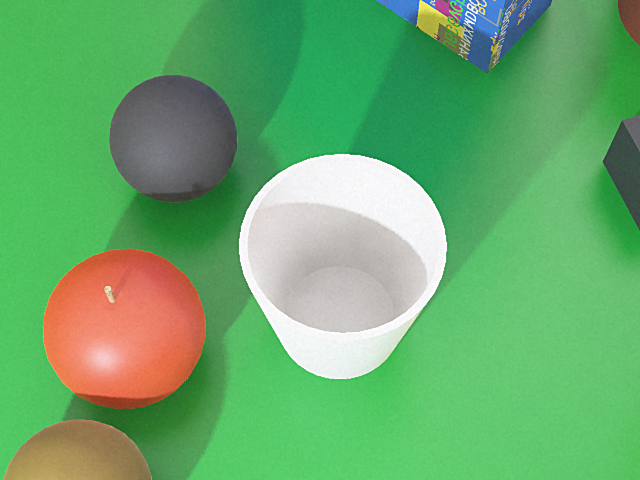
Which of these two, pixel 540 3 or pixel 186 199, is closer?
pixel 186 199

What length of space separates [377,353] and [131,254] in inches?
4.15

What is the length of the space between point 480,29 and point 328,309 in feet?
0.50

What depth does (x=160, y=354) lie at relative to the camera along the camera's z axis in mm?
406

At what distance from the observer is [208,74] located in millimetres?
523

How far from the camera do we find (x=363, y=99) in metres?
0.52

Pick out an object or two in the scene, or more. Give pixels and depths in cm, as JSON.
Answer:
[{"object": "cup", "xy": [342, 260], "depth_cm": 46.8}]

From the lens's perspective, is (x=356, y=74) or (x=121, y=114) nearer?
(x=121, y=114)

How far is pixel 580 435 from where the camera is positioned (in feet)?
1.45

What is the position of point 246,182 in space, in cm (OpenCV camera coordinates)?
(-3.4, -2.7, 49.6)

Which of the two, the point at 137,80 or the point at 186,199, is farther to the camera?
the point at 137,80

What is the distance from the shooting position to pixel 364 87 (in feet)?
1.71

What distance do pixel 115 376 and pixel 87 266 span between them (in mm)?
46

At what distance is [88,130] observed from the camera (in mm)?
508

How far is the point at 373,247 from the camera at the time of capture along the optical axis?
45.3 centimetres

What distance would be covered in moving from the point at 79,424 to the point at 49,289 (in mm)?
93

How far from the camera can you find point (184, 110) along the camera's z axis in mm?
447

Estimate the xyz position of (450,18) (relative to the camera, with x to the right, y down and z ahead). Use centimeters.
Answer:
(6.3, -10.7, 51.0)
